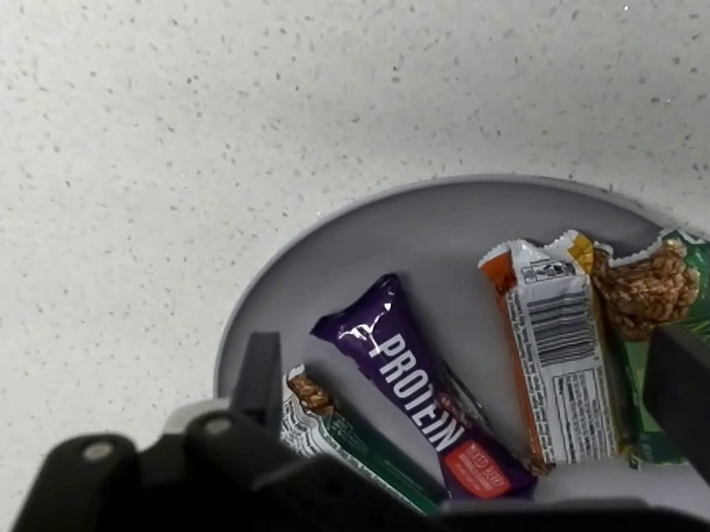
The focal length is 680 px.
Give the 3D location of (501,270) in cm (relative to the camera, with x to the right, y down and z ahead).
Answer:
(6.3, 0.2, 29.5)

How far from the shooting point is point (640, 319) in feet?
0.918

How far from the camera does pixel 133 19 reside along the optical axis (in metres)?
0.279

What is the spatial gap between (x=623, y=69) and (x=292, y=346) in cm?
19.2

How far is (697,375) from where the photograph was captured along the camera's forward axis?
0.140m

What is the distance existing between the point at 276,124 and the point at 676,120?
0.161 meters

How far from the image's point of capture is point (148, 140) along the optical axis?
0.990 ft

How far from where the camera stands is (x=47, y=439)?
1.296 feet

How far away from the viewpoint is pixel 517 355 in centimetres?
29.9

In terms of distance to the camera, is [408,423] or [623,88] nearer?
[623,88]

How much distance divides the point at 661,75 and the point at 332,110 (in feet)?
0.422

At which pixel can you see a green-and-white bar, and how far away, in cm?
(378, 458), 34.7 cm

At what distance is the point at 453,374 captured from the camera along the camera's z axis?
334mm

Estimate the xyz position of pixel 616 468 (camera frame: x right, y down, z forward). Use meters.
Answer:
(0.134, 0.104, 0.350)

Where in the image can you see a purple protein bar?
(419,383)

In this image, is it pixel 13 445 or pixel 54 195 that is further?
pixel 13 445

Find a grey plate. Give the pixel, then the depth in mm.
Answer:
[442,231], 300 mm

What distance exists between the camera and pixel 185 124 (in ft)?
0.972

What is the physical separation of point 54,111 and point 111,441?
0.774 ft

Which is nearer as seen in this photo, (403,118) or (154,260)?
(403,118)

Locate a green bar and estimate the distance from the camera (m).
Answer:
(650, 295), 0.275 m
